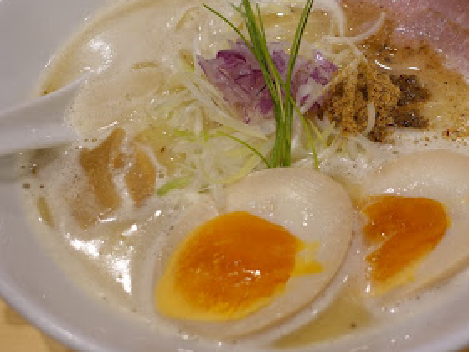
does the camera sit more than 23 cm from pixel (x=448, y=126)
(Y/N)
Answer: Y.
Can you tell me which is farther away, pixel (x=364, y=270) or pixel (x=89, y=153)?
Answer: pixel (x=89, y=153)
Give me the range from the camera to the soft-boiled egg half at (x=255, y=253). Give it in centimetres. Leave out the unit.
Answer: 25.0
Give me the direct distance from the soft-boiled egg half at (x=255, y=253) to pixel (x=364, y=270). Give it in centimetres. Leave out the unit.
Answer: 3.5
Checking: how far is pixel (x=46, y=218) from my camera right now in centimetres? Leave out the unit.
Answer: 27.6
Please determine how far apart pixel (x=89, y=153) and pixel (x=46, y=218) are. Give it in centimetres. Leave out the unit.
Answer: 3.3
